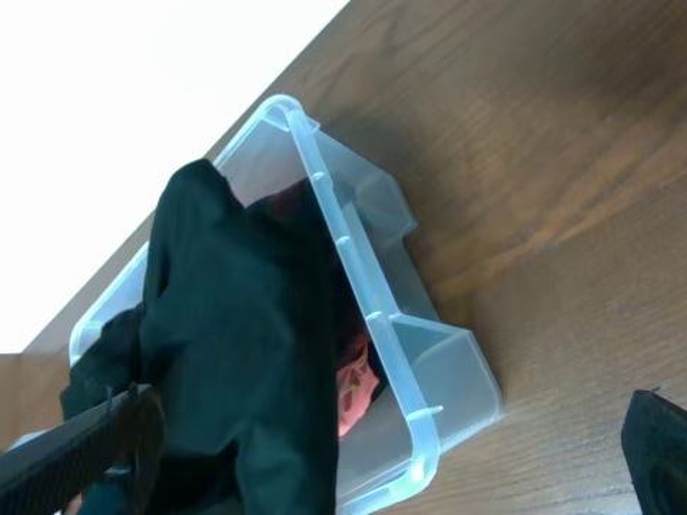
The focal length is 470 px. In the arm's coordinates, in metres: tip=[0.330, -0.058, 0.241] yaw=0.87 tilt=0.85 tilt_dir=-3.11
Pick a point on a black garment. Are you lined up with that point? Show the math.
Black garment: at (223, 338)
Going straight down, the gripper lands at: (636, 363)
Gap right in the image ≈ -0.207 m
Gap up in the image ≈ 0.014 m
Image right, in the arm's axes = (cos(yaw), sin(yaw)) = (cos(0.87), sin(0.87)) = (0.645, 0.764)
Image up, in the arm's axes = (-sin(yaw), cos(yaw)) = (-0.764, 0.645)
Move = gap right × image right + gap up × image up = -0.207 × (0.645, 0.764) + 0.014 × (-0.764, 0.645) = (-0.144, -0.149) m
New position = tip + move = (0.330, -0.058) + (-0.144, -0.149) = (0.186, -0.207) m
Length of the move = √((-0.144)² + (-0.149)²) = 0.207 m
Lined up (within 0.02 m)? 0.207 ≥ 0.02, so no
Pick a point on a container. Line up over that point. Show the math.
Container: at (437, 405)
Going straight down, the gripper lands at: (636, 363)
Gap right in the image ≈ -0.079 m
Gap up in the image ≈ -0.021 m
Image right, in the arm's axes = (cos(yaw), sin(yaw)) = (cos(0.87), sin(0.87)) = (0.645, 0.764)
Image up, in the arm's axes = (-sin(yaw), cos(yaw)) = (-0.764, 0.645)
Move = gap right × image right + gap up × image up = -0.079 × (0.645, 0.764) + (-0.021) × (-0.764, 0.645) = (-0.035, -0.074) m
New position = tip + move = (0.330, -0.058) + (-0.035, -0.074) = (0.295, -0.132) m
Length of the move = √((-0.035)² + (-0.074)²) = 0.082 m
Lined up already (within 0.02 m)? 0.082 ≥ 0.02, so no
